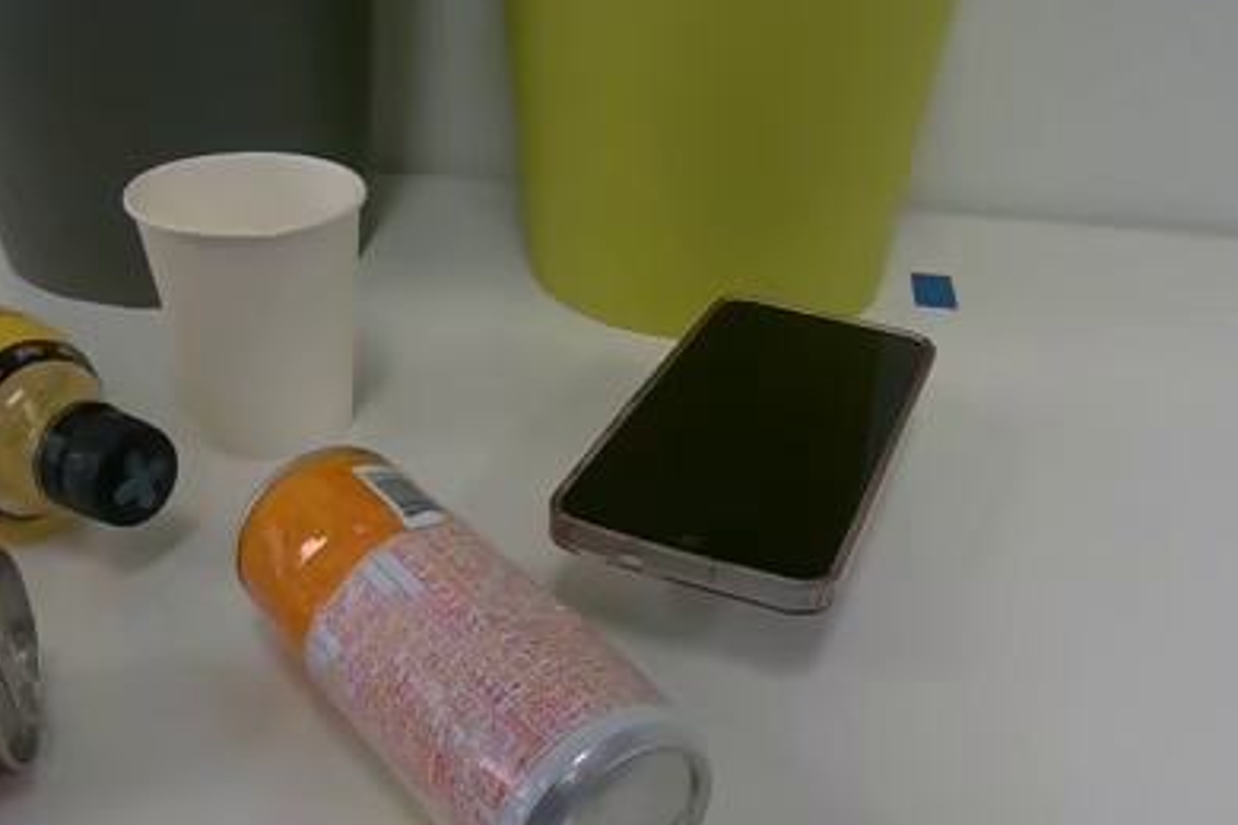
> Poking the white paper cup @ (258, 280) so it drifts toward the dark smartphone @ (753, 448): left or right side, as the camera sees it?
Left
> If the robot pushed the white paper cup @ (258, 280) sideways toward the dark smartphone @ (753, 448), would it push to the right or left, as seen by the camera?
Right
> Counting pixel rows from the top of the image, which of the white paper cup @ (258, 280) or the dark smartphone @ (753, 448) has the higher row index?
The dark smartphone
